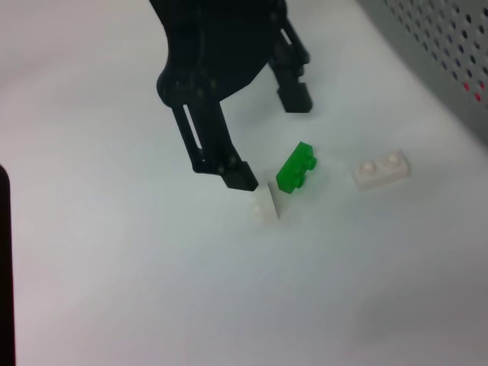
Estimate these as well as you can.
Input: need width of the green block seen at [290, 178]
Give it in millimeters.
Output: 14mm.
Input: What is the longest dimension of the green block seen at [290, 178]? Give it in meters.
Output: 0.035m.
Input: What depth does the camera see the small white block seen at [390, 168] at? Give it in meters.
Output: 0.289m.
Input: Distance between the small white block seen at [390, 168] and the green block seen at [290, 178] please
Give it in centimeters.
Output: 6.2cm.
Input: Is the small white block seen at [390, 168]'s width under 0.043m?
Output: Yes.
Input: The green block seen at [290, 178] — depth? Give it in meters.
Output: 0.295m.
